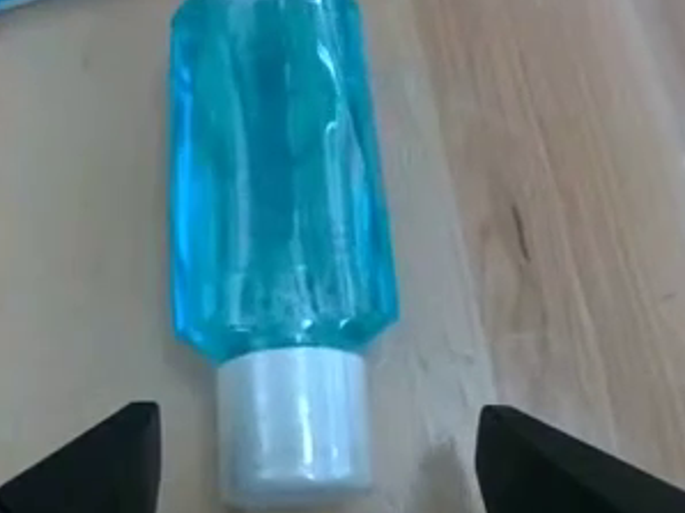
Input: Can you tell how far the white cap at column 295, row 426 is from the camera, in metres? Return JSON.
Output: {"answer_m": 0.10}
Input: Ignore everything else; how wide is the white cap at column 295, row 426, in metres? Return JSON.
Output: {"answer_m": 0.02}
